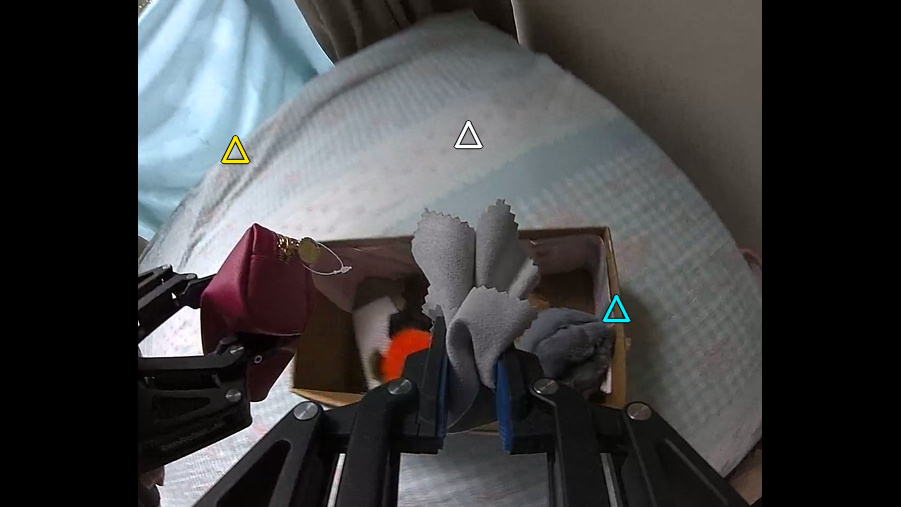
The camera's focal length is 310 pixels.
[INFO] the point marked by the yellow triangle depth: 597 mm
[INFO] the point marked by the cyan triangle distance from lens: 211 mm
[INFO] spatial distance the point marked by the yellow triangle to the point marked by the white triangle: 594 mm
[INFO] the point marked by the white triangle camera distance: 450 mm
